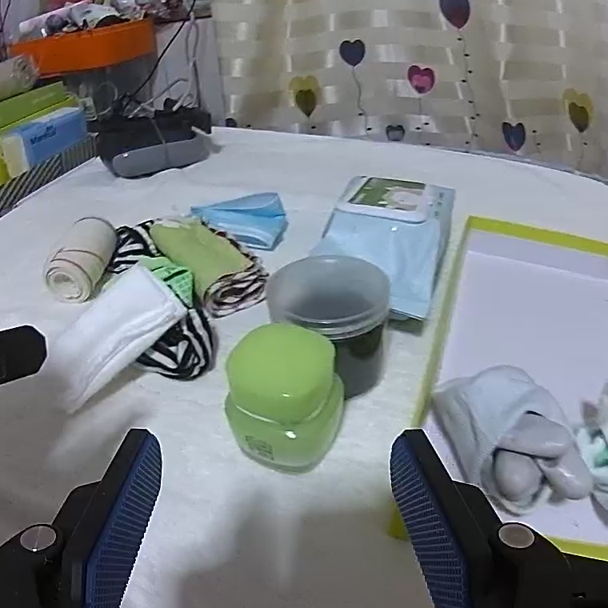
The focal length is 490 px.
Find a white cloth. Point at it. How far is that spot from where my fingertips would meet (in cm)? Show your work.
Where the fingertips would meet: pixel (275, 450), depth: about 12.9 cm
White cloth: pixel (138, 308), depth: about 28.6 cm
Ahead = object depth - fingertip depth = 28.6 - 12.9 = 15.7 cm
Right of the fingertips: about -8.0 cm
Down from the fingertips: about -4.0 cm
Straight-line distance = sqrt(ahead^2 + right^2 + down^2) = sqrt(15.7^2 + (-8.0)^2 + (-4.0)^2) = 18.1 cm
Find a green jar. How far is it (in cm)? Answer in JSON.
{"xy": [285, 402], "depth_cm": 21.2}
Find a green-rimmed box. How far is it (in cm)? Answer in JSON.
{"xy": [552, 304], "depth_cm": 33.1}
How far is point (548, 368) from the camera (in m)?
0.28
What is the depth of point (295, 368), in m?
0.22
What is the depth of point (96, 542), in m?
0.08
